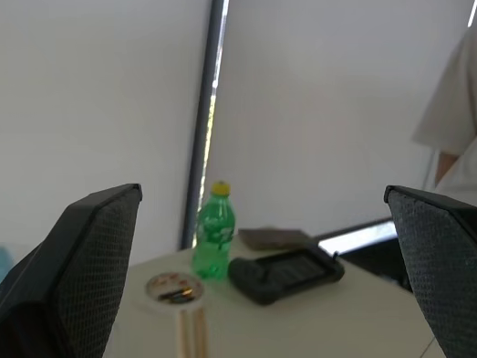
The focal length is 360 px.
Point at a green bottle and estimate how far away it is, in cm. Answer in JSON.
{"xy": [211, 240], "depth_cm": 58.0}
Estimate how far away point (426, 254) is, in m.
0.084
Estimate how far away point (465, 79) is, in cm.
78.8
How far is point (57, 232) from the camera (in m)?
0.070
